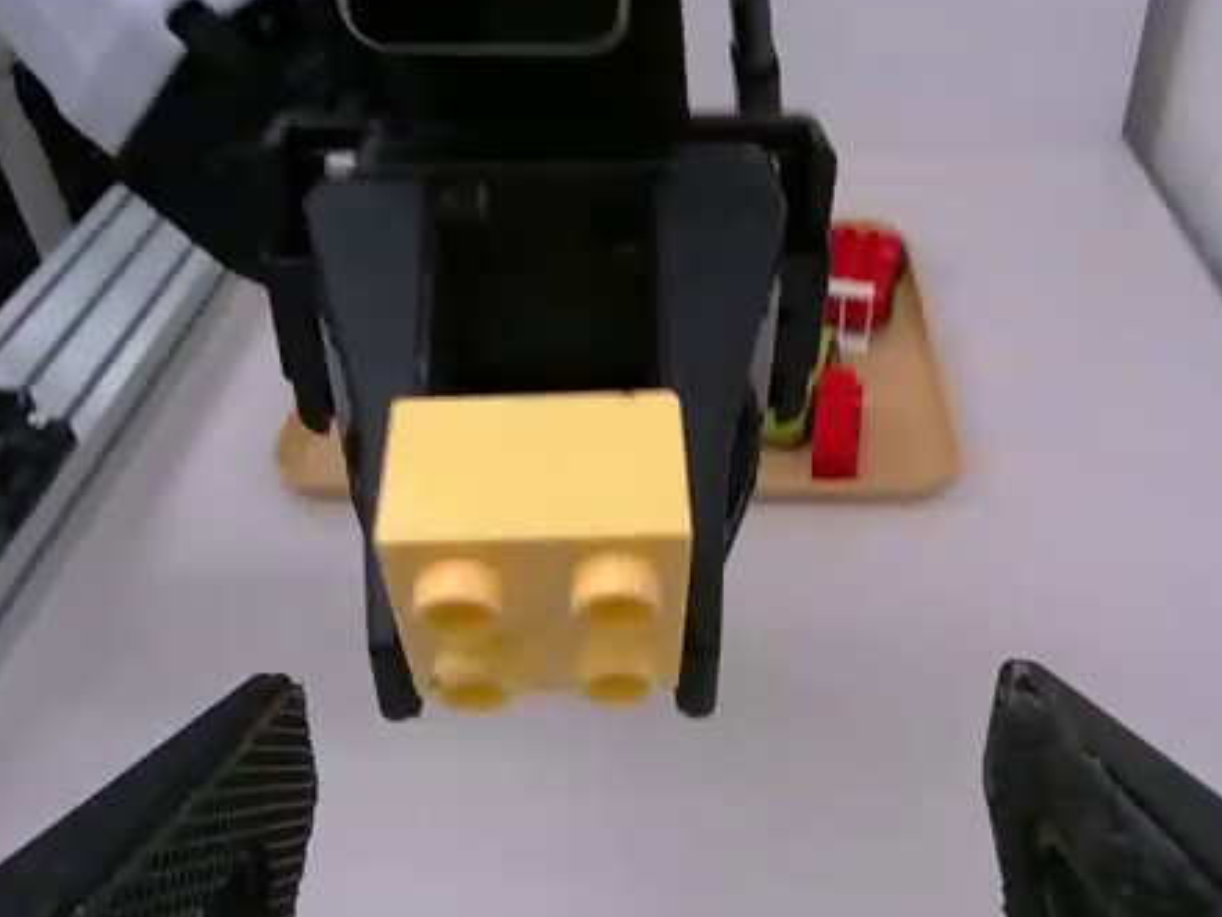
The physical width of the block comes out to 3.1 cm.
